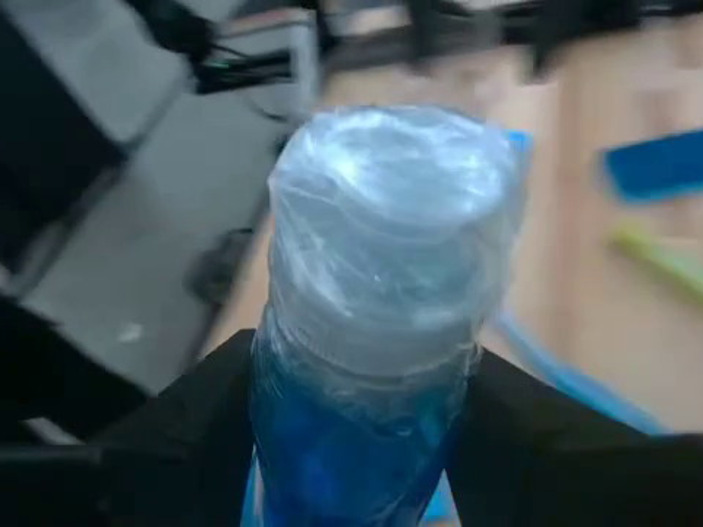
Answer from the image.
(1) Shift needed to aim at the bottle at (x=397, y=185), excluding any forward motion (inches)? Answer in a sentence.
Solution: Move the gripper 0.2in right and 1.6in up.
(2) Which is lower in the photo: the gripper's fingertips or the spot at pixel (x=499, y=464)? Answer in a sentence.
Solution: In the photo, the spot at pixel (x=499, y=464) appears lower than the gripper's fingertips.
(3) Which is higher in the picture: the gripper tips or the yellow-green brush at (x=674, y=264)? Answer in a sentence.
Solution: The yellow-green brush at (x=674, y=264) is higher in the picture.
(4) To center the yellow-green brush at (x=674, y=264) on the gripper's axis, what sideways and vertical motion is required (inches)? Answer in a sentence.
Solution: It's 11.0in right and 2.7in down in the gripper's frame.
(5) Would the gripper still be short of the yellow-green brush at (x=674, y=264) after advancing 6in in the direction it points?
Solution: yes
